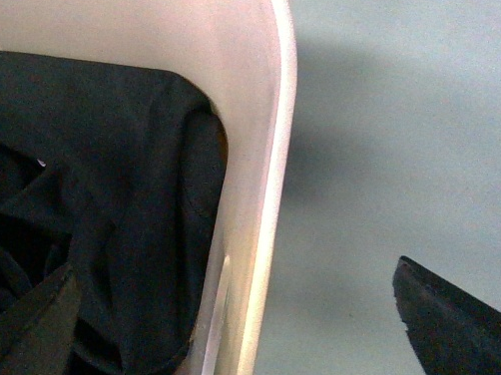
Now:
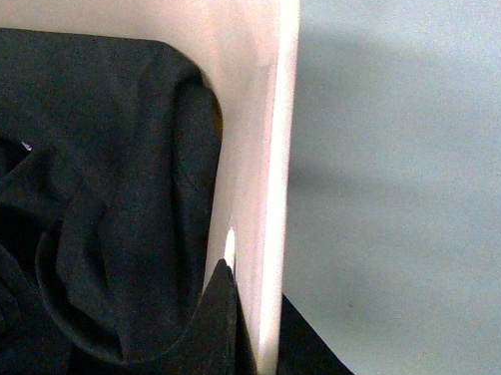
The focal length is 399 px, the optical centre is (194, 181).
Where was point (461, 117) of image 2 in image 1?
[472, 126]
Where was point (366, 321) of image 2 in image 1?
[365, 333]
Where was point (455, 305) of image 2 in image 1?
hidden
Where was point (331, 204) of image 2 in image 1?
[335, 212]
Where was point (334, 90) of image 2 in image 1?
[343, 93]
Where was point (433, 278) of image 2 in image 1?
hidden
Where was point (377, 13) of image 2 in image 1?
[391, 13]
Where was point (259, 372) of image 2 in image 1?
on the gripper
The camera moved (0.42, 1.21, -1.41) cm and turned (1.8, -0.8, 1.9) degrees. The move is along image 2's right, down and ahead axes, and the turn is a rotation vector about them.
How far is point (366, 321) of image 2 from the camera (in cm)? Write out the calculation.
Same point in image 1: (365, 333)
Lens distortion: small
Corrected for the turn = (365, 333) rotated by (-1.8, 0.8, -1.9) degrees = (379, 343)
Shift in y = 343 - 321 = 22 px
Pixels from centre = 343 - 181 = 162 px
Depth = (focal length · move down - pixels from centre · move ahead) / shift = (399 · 1.21 - 162 · (-1.41)) / 22 = (482.79 - (-228.42)) / 22 = 711.21 / 22 = 32.3 cm
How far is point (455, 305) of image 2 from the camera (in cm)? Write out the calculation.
Same point in image 1: hidden, so can't triangulate
Depth by eye ≈ 32.7 cm
